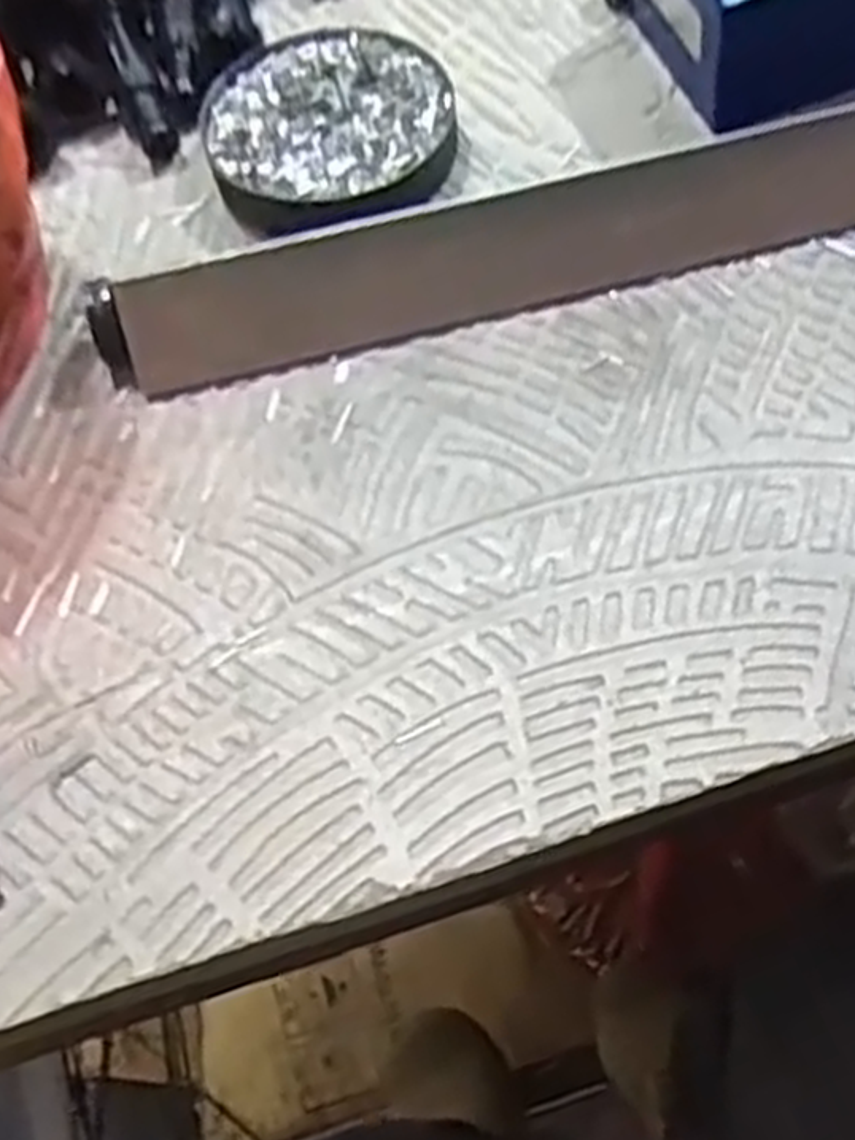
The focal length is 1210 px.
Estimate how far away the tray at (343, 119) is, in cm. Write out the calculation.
Opposite edges: (200, 130), (458, 130)
True span ~ 8.8 cm
Span in the image = 458 - 200 = 258 px
Distance from the camera = focal length * true span / span in the image = 1210 * 8.8 / 258 = 41.3 cm
